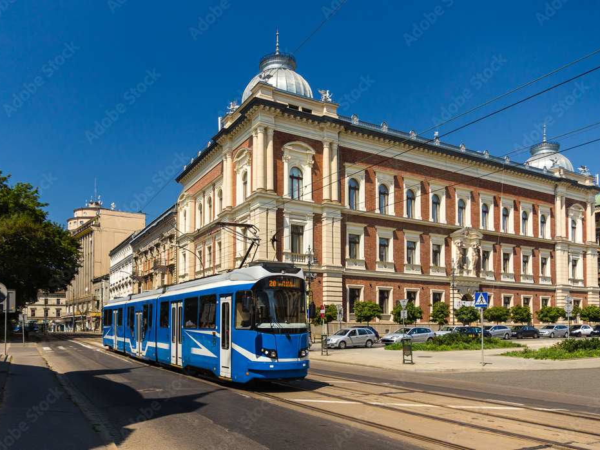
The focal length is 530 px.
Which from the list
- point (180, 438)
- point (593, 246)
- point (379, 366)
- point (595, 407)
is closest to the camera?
point (180, 438)

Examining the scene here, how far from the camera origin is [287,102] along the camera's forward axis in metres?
42.3

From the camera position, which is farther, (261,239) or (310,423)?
(261,239)

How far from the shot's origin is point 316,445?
7.78 metres

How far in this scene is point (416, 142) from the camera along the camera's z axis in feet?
159

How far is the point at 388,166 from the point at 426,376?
2917 centimetres

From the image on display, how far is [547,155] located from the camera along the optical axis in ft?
195

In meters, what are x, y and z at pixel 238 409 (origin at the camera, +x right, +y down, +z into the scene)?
(-1.28, 3.79, 10.94)

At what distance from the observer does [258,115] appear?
3996 cm

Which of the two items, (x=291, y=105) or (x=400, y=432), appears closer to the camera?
(x=400, y=432)

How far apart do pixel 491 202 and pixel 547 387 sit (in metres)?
40.1

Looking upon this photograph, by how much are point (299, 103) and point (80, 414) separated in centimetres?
3561

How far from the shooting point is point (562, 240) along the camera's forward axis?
59.4 meters

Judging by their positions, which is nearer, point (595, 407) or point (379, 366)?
point (595, 407)

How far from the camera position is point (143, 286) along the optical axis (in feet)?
236

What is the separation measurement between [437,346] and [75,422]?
25.8 meters

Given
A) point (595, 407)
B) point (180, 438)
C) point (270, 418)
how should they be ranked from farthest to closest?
1. point (595, 407)
2. point (270, 418)
3. point (180, 438)

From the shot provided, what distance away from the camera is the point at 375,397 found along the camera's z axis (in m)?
12.8

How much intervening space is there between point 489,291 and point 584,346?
2614cm

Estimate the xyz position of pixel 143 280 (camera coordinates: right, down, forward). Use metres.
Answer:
(-21.41, 7.61, 72.33)

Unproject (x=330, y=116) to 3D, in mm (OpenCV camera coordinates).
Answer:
(2502, -8803, 43101)

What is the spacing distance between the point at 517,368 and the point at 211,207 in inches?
1328

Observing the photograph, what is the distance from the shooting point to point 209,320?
51.2 ft
